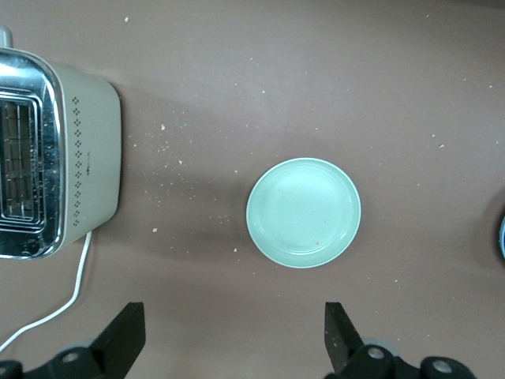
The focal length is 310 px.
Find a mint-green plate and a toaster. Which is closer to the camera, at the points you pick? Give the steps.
Mint-green plate: pixel (304, 205), depth ≈ 54.5 cm
Toaster: pixel (60, 121), depth ≈ 34.7 cm
Compare the depths: 34.7 < 54.5
Closer: toaster
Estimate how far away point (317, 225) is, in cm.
55.3
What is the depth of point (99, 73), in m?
0.504
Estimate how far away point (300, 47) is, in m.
0.497
